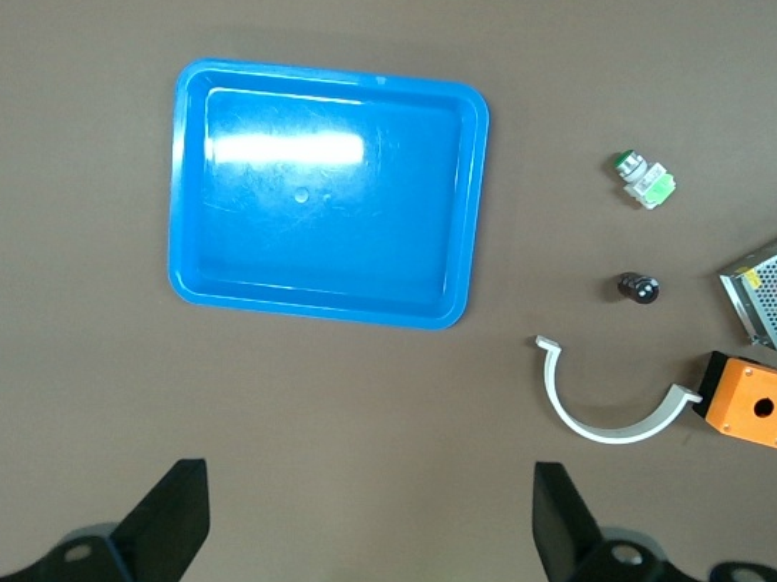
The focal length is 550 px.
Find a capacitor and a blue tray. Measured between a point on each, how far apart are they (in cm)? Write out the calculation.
Capacitor: pixel (643, 288), depth ≈ 58.0 cm
Blue tray: pixel (325, 196), depth ≈ 61.9 cm
Difference in the image plane ≈ 35.5 cm
Depth difference = 61.9 - 58.0 = 3.9 cm
Distance = √(difference in the image plane² + depth difference²) = √(35.5² + 3.9²) = 35.7 cm
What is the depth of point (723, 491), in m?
0.664
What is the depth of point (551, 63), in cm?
59.1
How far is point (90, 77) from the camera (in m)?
0.605
